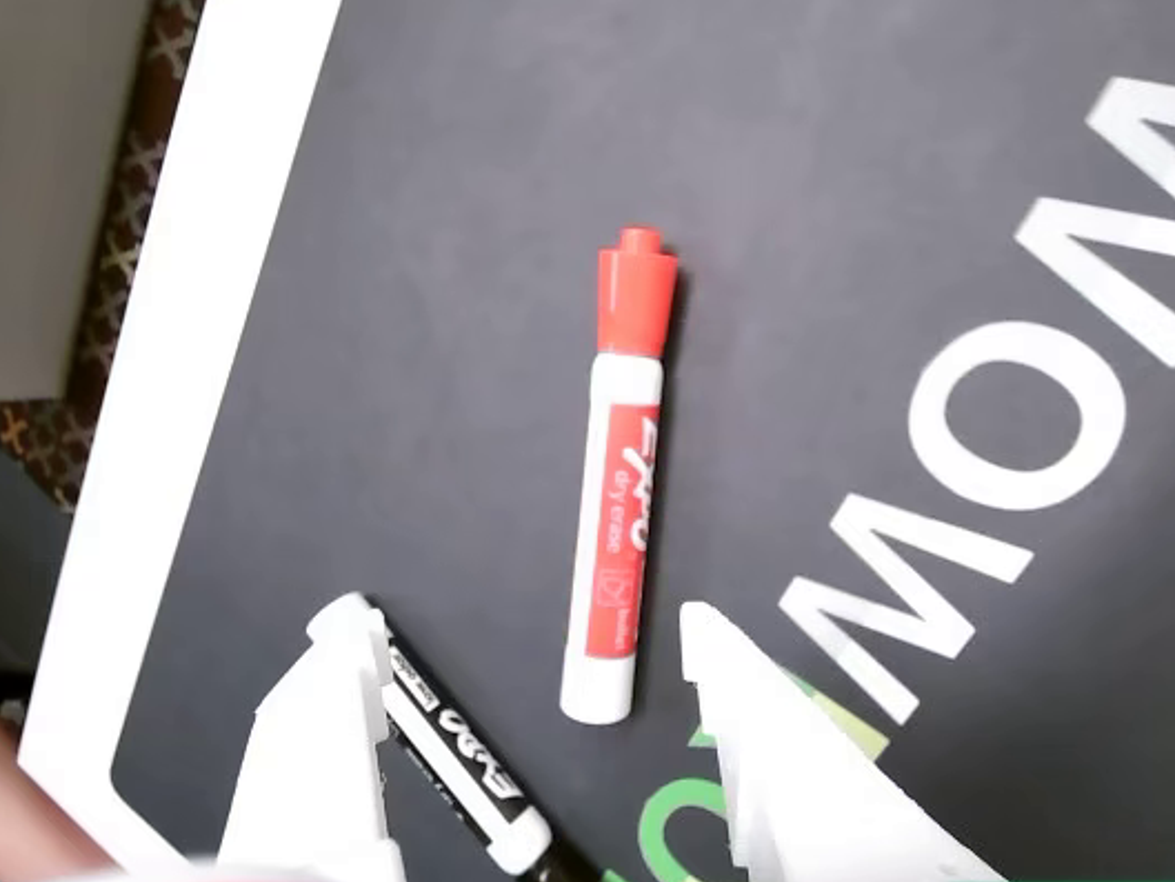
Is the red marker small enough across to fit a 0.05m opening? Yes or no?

yes

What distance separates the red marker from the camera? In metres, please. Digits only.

0.164

